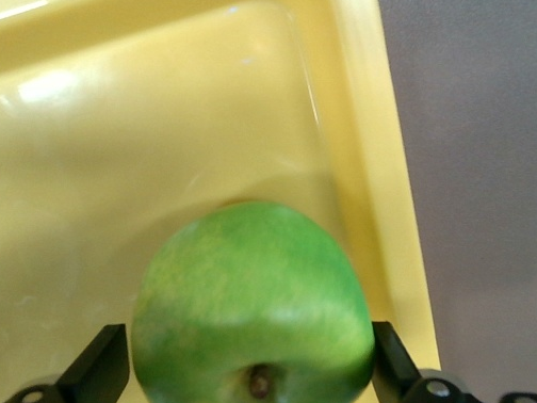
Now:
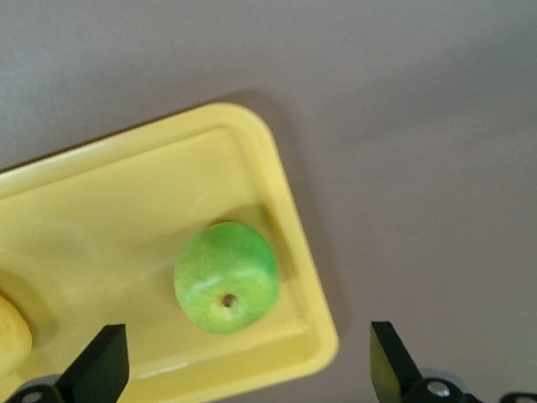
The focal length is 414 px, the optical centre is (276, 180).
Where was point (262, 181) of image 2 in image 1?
[341, 112]
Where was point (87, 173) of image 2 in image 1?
out of view
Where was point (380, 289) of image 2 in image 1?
[531, 353]
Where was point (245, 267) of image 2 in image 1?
[307, 297]
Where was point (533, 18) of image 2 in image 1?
out of view
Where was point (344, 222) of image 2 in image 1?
[483, 219]
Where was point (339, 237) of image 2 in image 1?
[469, 248]
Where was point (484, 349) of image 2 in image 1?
out of view
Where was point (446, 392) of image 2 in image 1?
on the gripper
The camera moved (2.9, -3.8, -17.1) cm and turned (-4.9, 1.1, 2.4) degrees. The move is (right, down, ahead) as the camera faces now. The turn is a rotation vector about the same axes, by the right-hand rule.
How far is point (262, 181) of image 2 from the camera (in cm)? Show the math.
In image 1: (341, 112)
Lens distortion: small
Corrected for the turn = (341, 112) rotated by (4.9, -1.1, -2.4) degrees = (330, 73)
Disparity in y = 73 − 181 = -108 px
Pixels from centre = 73 − 180 = -107 px
Depth = (focal length × move down − pixels from centre × move ahead) ÷ disparity = (414 × (-3.8) − (-107) × (-17.1)) ÷ (-108) = (-1573.2 − 1829.7) ÷ (-108) = -3402.9 ÷ (-108) = 31.5 cm
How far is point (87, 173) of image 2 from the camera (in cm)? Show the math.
In image 1: out of view, so can't triangulate
Depth by eye ≈ 31.8 cm
